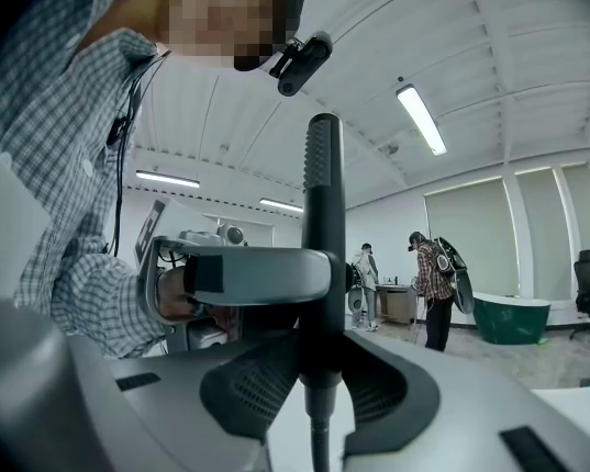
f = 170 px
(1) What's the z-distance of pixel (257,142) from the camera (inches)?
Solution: 102.7 inches or so.
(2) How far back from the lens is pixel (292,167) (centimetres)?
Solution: I'd say 329.6 centimetres.
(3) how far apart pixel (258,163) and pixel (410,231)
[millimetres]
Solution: About 3568 millimetres, straight-line.
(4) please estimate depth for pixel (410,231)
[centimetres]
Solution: 317.9 centimetres or so.
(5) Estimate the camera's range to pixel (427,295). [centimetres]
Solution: About 136.4 centimetres from the camera.
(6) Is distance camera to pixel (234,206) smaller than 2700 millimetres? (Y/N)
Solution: N
